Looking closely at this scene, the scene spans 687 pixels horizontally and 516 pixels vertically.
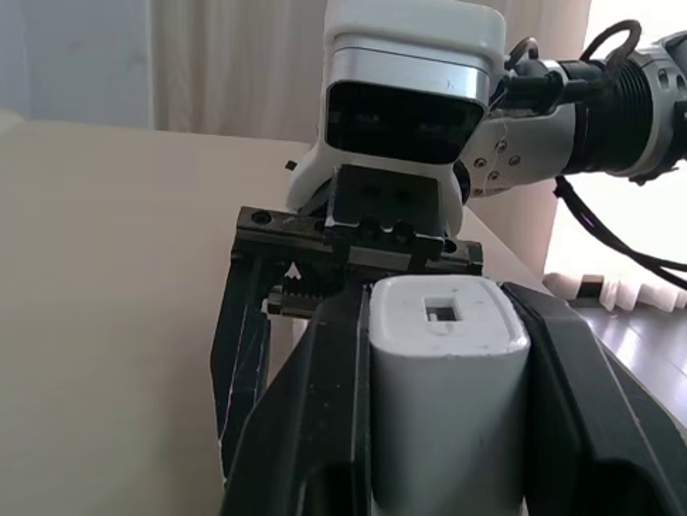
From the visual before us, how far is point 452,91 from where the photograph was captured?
13.1 cm

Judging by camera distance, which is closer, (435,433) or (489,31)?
(435,433)

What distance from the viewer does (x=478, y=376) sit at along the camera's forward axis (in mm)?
69

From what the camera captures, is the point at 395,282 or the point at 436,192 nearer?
the point at 395,282

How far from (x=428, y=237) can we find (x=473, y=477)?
4.07 inches

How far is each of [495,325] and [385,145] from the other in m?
0.097

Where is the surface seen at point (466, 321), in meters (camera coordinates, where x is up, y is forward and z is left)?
(-0.009, 0.077, -0.017)

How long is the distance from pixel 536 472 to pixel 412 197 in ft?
0.379

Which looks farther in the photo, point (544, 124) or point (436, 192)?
point (544, 124)

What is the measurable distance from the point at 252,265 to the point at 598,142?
0.190m

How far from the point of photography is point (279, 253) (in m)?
0.170

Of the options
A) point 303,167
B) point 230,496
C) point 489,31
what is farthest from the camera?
point 303,167

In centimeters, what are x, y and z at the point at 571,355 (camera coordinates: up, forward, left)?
(-1.2, 6.7, -2.8)

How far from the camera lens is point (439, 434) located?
0.070 m

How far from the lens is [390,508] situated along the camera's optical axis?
0.245 feet

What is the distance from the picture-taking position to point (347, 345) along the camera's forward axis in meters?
0.072

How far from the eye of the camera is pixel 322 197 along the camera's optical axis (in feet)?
0.619

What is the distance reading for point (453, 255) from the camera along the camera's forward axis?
17.7 centimetres

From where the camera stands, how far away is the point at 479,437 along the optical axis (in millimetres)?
71

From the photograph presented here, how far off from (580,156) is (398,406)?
244 millimetres

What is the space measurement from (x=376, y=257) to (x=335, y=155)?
0.035 meters

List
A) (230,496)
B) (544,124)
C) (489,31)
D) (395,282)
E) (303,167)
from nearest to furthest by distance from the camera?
1. (230,496)
2. (395,282)
3. (489,31)
4. (303,167)
5. (544,124)

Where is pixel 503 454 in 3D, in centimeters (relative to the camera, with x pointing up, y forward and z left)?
(-2.6, 7.2, -2.1)
